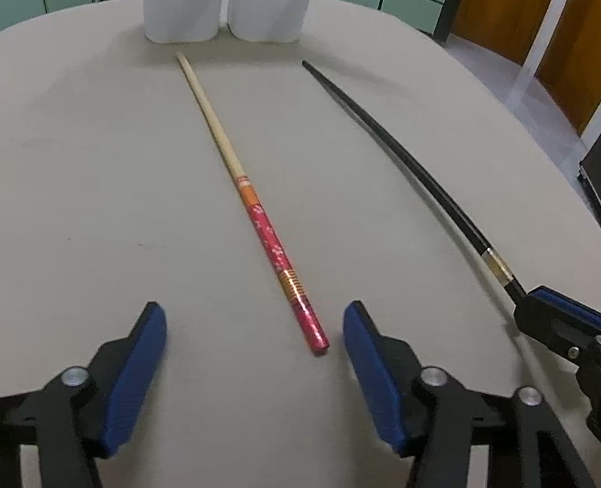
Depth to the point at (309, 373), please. That's 5 inches.
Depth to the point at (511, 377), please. That's 5 inches.
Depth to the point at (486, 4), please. That's 77 inches.
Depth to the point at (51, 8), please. That's 43 inches.
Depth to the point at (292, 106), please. That's 8 inches.
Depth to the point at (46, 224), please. That's 5 inches.
